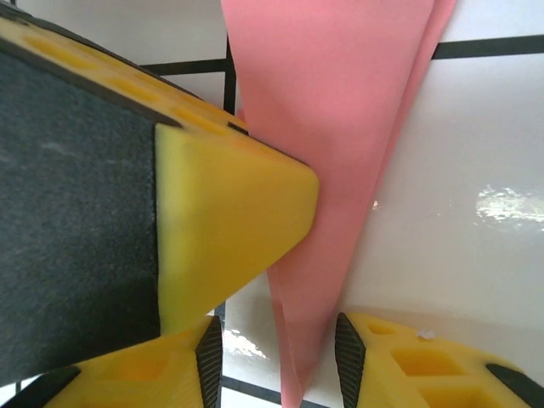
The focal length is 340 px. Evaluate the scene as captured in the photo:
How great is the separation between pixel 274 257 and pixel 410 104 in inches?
1.95

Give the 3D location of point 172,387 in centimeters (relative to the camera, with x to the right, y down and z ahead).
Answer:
(-1.7, 3.1, 5.7)

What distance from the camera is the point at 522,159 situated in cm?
7.6

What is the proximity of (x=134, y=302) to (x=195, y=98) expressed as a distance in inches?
1.96

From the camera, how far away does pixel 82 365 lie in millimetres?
64

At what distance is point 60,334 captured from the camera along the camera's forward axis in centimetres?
5.0

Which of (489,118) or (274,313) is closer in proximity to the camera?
(489,118)

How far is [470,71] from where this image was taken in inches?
3.08

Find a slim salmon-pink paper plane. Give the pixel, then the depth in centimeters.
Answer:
[340, 127], 7.6 centimeters

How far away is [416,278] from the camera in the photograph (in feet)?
0.28

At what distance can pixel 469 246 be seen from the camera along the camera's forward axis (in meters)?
0.08

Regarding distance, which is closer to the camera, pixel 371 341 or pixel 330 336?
pixel 371 341

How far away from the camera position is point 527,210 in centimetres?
7.6

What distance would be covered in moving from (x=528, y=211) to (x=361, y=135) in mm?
42

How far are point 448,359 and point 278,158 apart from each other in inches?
1.99

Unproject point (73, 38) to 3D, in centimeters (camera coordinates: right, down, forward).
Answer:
(-4.1, -3.5, 7.0)

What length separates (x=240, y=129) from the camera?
72mm
